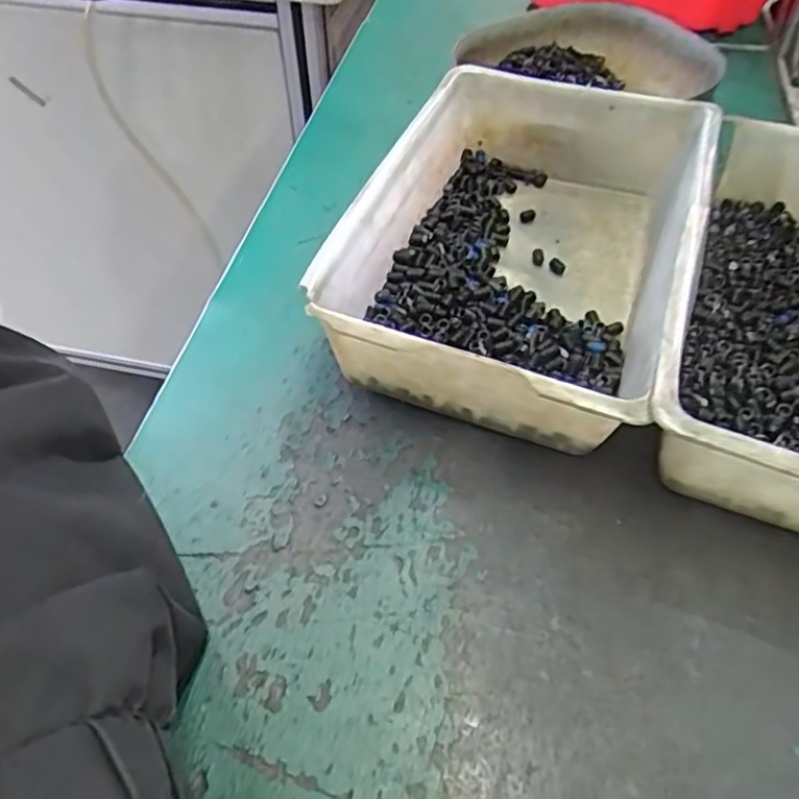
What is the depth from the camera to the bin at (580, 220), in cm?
30.3
